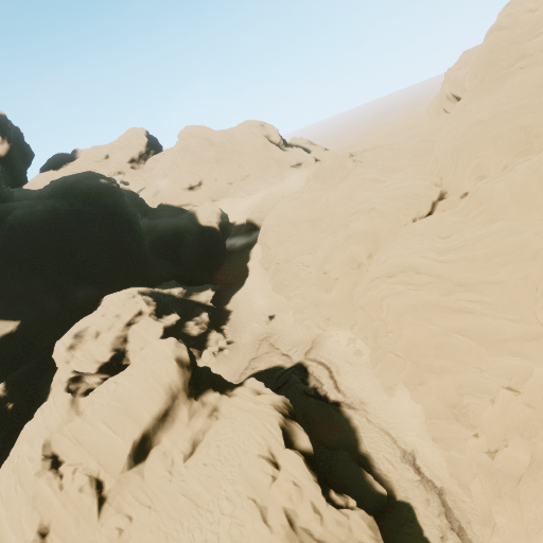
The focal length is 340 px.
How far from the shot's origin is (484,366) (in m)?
21.3

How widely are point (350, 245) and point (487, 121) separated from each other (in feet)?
50.9

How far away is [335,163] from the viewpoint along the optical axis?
45123 millimetres

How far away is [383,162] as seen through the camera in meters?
41.3

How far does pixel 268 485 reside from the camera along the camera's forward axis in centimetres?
1940

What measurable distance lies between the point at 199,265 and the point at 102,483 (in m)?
46.4

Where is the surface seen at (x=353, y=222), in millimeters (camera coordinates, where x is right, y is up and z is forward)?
(8318, 5110, 34397)

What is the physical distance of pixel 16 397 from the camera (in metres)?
37.2

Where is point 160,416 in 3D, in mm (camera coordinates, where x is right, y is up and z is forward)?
(-7343, -9472, 22948)

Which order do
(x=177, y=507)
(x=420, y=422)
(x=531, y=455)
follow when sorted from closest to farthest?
(x=531, y=455) → (x=177, y=507) → (x=420, y=422)

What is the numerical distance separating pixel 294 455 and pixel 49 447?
15.0 meters

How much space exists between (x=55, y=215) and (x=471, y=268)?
55707 millimetres

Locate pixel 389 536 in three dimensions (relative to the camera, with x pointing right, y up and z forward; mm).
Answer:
(6600, -14739, 20245)

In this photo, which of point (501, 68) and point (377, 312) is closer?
point (377, 312)

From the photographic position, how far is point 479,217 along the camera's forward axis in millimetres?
24667

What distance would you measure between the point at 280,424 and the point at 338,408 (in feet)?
28.4

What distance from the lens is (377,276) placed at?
27.9 m

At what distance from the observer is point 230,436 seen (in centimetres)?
2218

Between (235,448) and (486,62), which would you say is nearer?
(235,448)

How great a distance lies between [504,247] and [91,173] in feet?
206

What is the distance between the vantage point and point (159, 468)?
826 inches

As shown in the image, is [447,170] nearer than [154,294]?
Yes

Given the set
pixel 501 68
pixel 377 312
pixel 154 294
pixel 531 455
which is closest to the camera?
pixel 531 455
